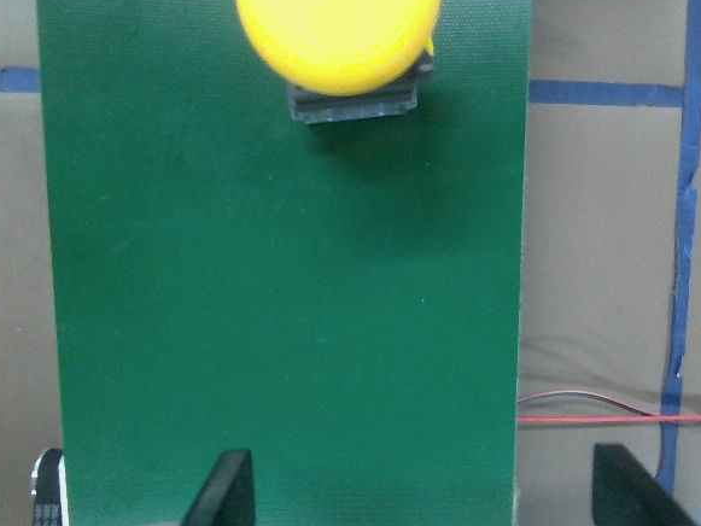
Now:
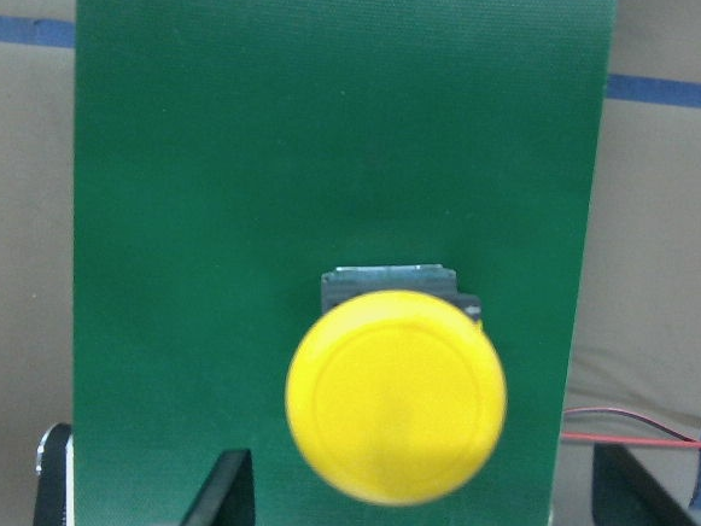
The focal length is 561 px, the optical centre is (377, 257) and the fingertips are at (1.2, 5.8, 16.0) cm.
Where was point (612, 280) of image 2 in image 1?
[563, 270]
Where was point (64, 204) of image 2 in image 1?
[41, 239]
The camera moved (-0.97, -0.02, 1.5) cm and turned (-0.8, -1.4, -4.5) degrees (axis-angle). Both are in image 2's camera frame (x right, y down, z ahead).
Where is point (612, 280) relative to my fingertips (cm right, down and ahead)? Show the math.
Match in image 1: (563, 270)
Lens distortion: small
Corrected for the turn = (563, 270) rotated by (0.8, 1.4, 4.5) degrees = (577, 277)
Parallax in x = 577 - 612 = -35 px
Pixels from centre = 577 - 377 = 200 px
Depth = (focal length × move right - pixels from centre × move ahead) / parallax = (561 × (-0.97) - 200 × 1.5) / (-35) = (-544.17 - 300) / (-35) = -844.17 / (-35) = 24.1 cm
Right of the camera = (x - centre x) × depth / focal length = (612 - 377) × 24.1 / 561 = 10.1 cm
Down from the camera = (y - centre y) × depth / focal length = (280 - 257) × 24.1 / 561 = 1.0 cm
Offset = (right, down, depth) - fingertips = (10.1, 1.0, 24.1) - (1.2, 5.8, 16.0) = (8.9, -4.8, 8.1) cm
Is that point where the fingertips would close? no
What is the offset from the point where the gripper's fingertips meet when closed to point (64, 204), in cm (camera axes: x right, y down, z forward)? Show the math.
Match in image 1: (41, 239)
Lens distortion: small
Corrected for the turn = (41, 239) rotated by (0.8, 1.4, 4.5) degrees = (62, 206)
Parallax in x = 62 - 64 = -2 px, too small to triangulate
Estimated depth ≈ 23.3 cm
Right of the camera = (x - centre x) × depth / focal length = (64 - 377) × 23.3 / 561 = -13.0 cm
Down from the camera = (y - centre y) × depth / focal length = (204 - 257) × 23.3 / 561 = -2.2 cm
Offset = (right, down, depth) - fingertips = (-13.0, -2.2, 23.3) - (1.2, 5.8, 16.0) = (-14.2, -8.0, 7.3) cm
Is that point where the fingertips would close? no
